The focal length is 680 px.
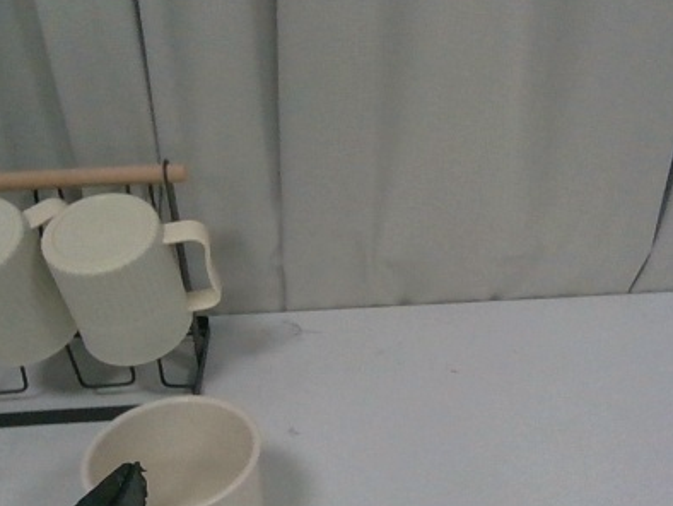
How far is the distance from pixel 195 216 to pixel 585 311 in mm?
369

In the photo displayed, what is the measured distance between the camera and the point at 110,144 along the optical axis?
1.772 feet

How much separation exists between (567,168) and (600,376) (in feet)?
0.58

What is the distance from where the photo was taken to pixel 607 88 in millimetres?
544

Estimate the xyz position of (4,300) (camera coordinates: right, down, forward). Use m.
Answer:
(-0.210, 0.030, 0.427)

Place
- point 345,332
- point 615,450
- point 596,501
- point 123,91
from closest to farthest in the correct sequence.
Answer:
point 596,501, point 615,450, point 123,91, point 345,332

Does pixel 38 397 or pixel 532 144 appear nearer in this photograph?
pixel 38 397

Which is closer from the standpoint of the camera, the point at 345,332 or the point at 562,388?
the point at 562,388

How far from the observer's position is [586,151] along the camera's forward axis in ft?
1.88

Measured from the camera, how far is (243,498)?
33.7 cm

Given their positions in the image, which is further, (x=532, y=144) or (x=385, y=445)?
(x=532, y=144)

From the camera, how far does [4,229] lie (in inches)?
16.99

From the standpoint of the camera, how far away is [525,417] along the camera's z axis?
505 millimetres

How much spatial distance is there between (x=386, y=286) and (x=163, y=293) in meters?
0.25

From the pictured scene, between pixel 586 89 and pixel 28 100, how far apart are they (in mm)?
432

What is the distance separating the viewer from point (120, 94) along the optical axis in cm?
52.3

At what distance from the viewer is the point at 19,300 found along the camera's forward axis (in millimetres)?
434

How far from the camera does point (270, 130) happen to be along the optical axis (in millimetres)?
557

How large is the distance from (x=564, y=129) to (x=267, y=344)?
308 mm

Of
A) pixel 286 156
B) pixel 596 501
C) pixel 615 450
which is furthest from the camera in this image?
pixel 286 156

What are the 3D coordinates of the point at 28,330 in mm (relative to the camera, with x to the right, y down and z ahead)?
(-207, 53, 453)

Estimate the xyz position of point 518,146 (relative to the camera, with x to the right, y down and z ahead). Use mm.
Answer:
(150, -87, 568)

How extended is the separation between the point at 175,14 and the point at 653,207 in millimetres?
428
